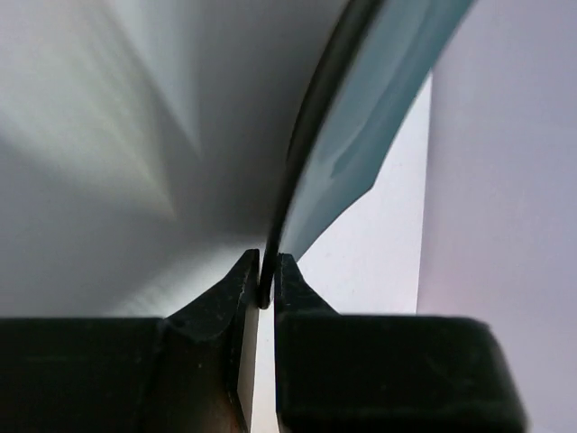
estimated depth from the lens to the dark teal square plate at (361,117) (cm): 20
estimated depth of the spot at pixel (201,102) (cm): 12
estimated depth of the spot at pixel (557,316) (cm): 52
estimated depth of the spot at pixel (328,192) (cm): 21
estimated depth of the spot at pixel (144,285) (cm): 12
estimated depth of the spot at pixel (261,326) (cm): 20
